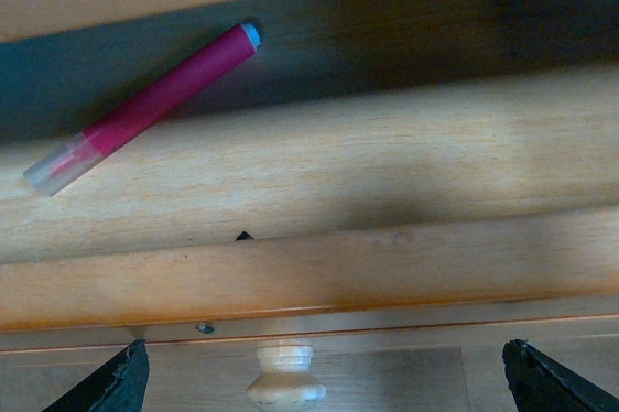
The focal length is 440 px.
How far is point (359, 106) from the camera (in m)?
0.196
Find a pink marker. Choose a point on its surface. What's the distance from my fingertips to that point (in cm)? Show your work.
Where the fingertips would meet: pixel (317, 349), depth ≈ 10.0 cm
Pink marker: pixel (143, 104), depth ≈ 20.9 cm
Ahead = object depth - fingertip depth = 20.9 - 10.0 = 10.9 cm
Right of the fingertips ≈ -7.5 cm
Down from the fingertips ≈ -9.3 cm
Straight-line distance = sqrt(ahead^2 + right^2 + down^2) = sqrt(10.9^2 + (-7.5)^2 + (-9.3)^2) = 16.2 cm
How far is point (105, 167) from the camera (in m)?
0.212
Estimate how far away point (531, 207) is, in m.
0.170
